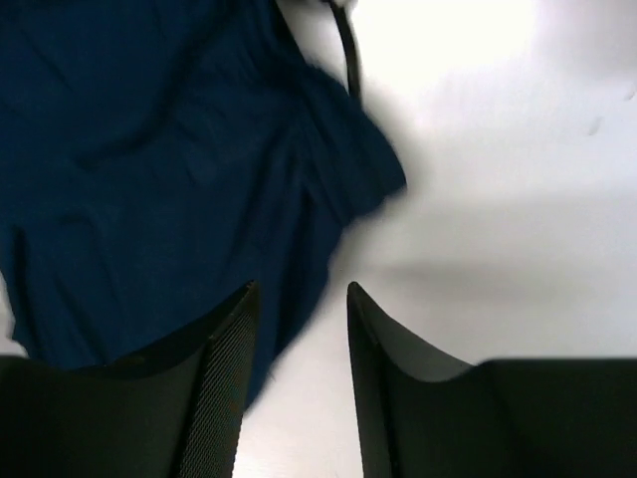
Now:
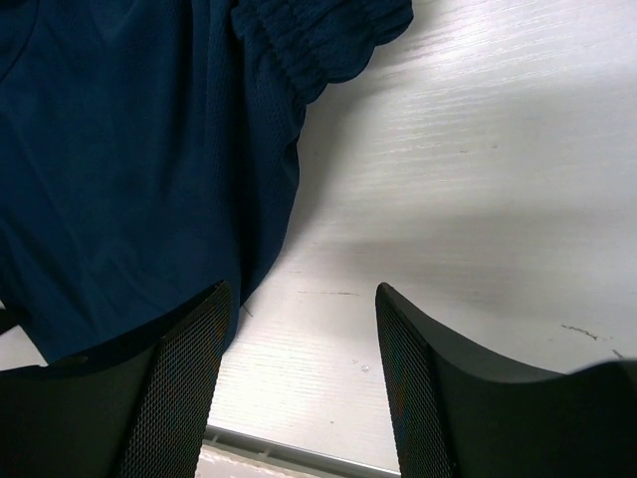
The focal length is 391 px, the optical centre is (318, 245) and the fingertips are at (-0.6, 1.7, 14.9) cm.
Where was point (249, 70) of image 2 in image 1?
[314, 210]
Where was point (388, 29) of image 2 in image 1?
[391, 188]
